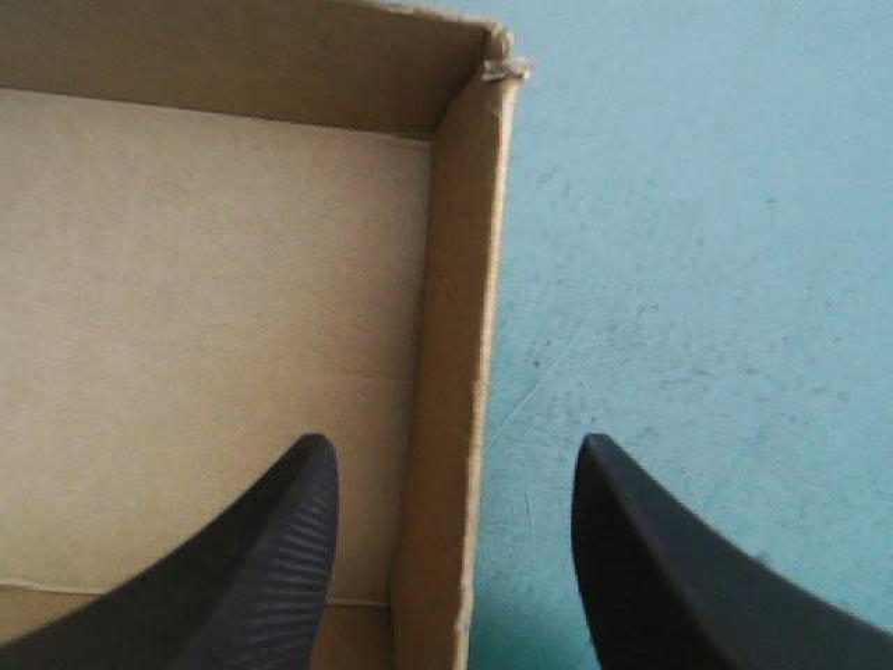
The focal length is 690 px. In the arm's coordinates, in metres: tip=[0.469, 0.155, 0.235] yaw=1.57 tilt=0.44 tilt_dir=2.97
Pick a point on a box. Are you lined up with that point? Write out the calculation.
Box: at (253, 189)
Going straight down, the gripper lands at: (418, 417)
Error right in the picture ≈ -0.061 m
Error up in the picture ≈ 0.080 m
Picture right, in the arm's axes = (cos(yaw), sin(yaw)) = (cos(1.57), sin(1.57)) = (0.001, 1.000)
Picture up, in the arm's axes = (-sin(yaw), cos(yaw)) = (-1.000, 0.001)
Move = error right × picture right + error up × picture up = -0.061 × (0.001, 1.000) + 0.080 × (-1.000, 0.001) = (-0.080, -0.061) m
Goal = tip + move = (0.469, 0.155) + (-0.080, -0.061) = (0.389, 0.094) m
Length of the move = √((-0.080)² + (-0.061)²) = 0.101 m
Lined up (within 0.02 m)? 0.101 ≥ 0.02, so no
